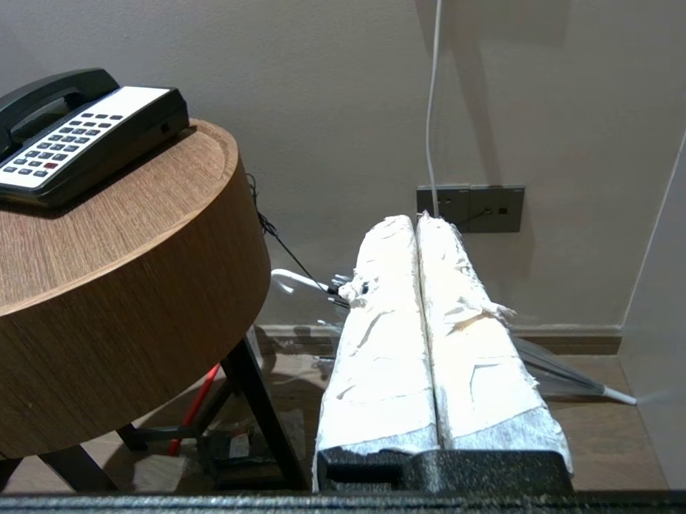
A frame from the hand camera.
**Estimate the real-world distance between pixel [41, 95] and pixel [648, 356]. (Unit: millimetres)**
951 millimetres

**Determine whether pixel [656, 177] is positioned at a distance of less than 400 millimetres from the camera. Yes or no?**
no

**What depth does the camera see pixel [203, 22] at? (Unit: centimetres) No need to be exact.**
64 centimetres

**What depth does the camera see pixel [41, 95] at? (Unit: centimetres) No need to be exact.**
52 centimetres

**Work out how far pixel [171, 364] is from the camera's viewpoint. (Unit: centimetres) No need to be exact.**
42 centimetres

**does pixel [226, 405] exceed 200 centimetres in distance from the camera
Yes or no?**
no

